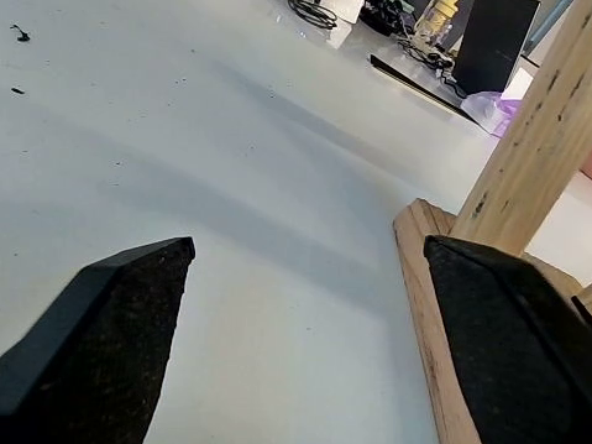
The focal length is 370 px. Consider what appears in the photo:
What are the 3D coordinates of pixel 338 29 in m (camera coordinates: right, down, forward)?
(0.084, -0.384, 0.746)

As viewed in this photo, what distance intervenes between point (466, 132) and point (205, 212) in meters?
0.546

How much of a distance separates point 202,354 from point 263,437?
2.9 cm

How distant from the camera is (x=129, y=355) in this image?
0.068m

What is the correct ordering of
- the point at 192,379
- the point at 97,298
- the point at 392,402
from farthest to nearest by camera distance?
the point at 392,402
the point at 192,379
the point at 97,298

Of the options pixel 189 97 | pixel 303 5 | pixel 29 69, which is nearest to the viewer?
pixel 29 69

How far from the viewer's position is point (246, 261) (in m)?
0.150

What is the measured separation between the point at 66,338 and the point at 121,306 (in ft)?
0.038

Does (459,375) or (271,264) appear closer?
(459,375)

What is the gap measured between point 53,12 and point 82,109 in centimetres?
9.8

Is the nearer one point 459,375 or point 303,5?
point 459,375

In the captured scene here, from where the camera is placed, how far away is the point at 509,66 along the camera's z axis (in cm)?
79.5

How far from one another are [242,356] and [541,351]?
0.086m

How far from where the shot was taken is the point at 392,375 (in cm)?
14.3

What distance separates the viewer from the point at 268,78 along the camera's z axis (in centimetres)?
32.0

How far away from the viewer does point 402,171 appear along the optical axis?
1.029 feet

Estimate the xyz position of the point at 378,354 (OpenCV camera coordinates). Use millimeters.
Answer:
(33, 52, 147)

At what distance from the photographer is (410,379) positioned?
146mm

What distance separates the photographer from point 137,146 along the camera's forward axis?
16.8cm

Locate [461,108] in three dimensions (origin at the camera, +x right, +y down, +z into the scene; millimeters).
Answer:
(328, -225, 739)

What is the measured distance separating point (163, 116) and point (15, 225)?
0.331ft

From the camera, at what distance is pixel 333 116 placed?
330 millimetres

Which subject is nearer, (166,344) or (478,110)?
(166,344)
